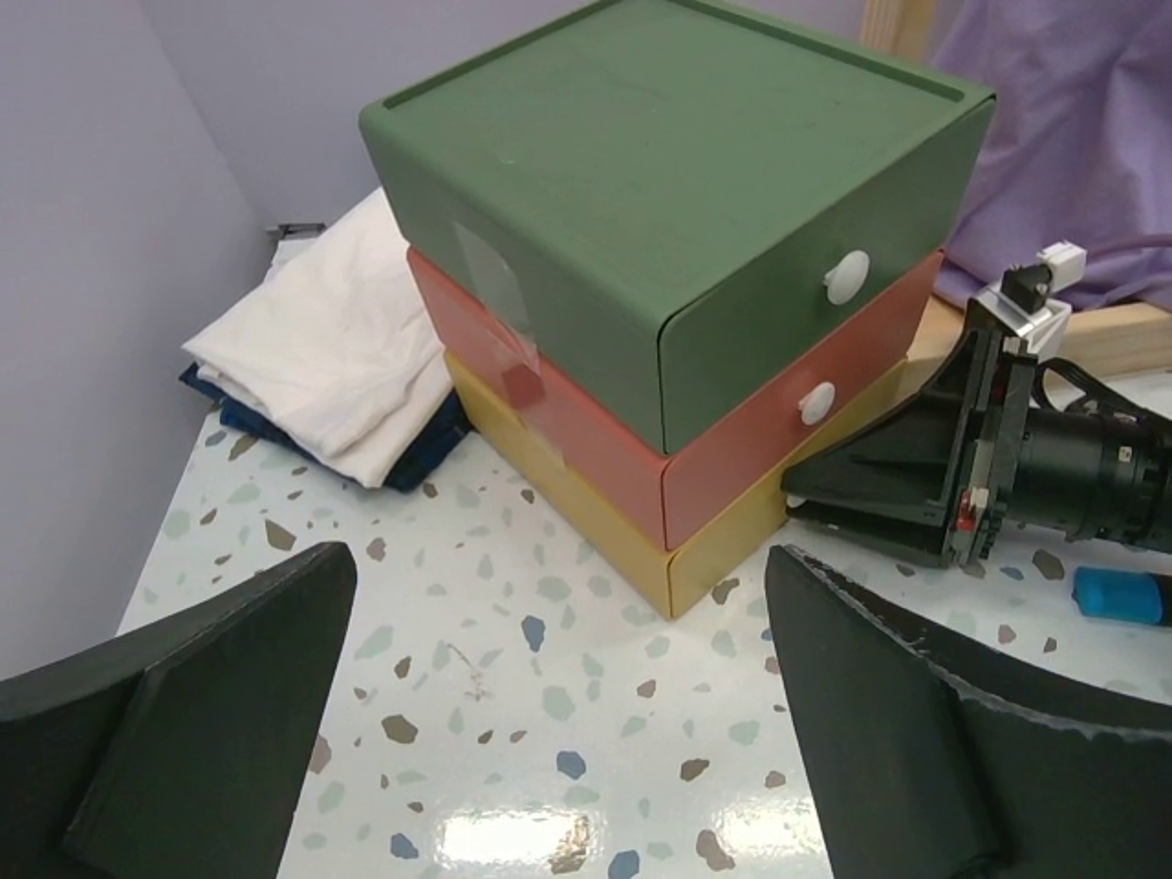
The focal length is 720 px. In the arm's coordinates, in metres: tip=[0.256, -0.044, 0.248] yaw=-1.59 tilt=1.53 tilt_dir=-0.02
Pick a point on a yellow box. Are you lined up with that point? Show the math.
Yellow box: pixel (678, 577)
Where the gripper would land if lowered straight down: (638, 821)
Gap right in the image ~ 0.027 m
Gap up in the image ~ 0.097 m
Image right, in the arm's axes = (cos(yaw), sin(yaw)) = (cos(-1.59), sin(-1.59)) = (-0.019, -1.000)
Image up, in the arm's axes = (-sin(yaw), cos(yaw)) = (1.000, -0.019)
Move = gap right * image right + gap up * image up = 0.027 * (-0.019, -1.000) + 0.097 * (1.000, -0.019) = (0.096, -0.029) m
Target = tip + move = (0.256, -0.044) + (0.096, -0.029) = (0.352, -0.073) m
Length of the move = sqrt(0.096**2 + (-0.029)**2) = 0.100 m
Lined up (within 0.02 m)? 0.100 >= 0.02, so no
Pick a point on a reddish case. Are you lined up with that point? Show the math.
Reddish case: pixel (669, 493)
Where the gripper would land if lowered straight down: (638, 821)
Gap right in the image ~ 0.025 m
Gap up in the image ~ 0.092 m
Image right, in the arm's axes = (cos(yaw), sin(yaw)) = (cos(-1.59), sin(-1.59)) = (-0.019, -1.000)
Image up, in the arm's axes = (-sin(yaw), cos(yaw)) = (1.000, -0.019)
Move = gap right * image right + gap up * image up = 0.025 * (-0.019, -1.000) + 0.092 * (1.000, -0.019) = (0.092, -0.027) m
Target = tip + move = (0.256, -0.044) + (0.092, -0.027) = (0.348, -0.071) m
Length of the move = sqrt(0.092**2 + (-0.027)**2) = 0.096 m
Lined up (within 0.02 m)? 0.096 >= 0.02, so no
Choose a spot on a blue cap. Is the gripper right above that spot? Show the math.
Blue cap: pixel (1125, 596)
Where the gripper would land if lowered straight down: (638, 821)
Gap right in the image ~ 0.251 m
Gap up in the image ~ 0.091 m
Image right, in the arm's axes = (cos(yaw), sin(yaw)) = (cos(-1.59), sin(-1.59)) = (-0.019, -1.000)
Image up, in the arm's axes = (-sin(yaw), cos(yaw)) = (1.000, -0.019)
Move = gap right * image right + gap up * image up = 0.251 * (-0.019, -1.000) + 0.091 * (1.000, -0.019) = (0.086, -0.253) m
Target = tip + move = (0.256, -0.044) + (0.086, -0.253) = (0.342, -0.297) m
Length of the move = sqrt(0.086**2 + (-0.253)**2) = 0.267 m
Lined up (within 0.02 m)? 0.267 >= 0.02, so no
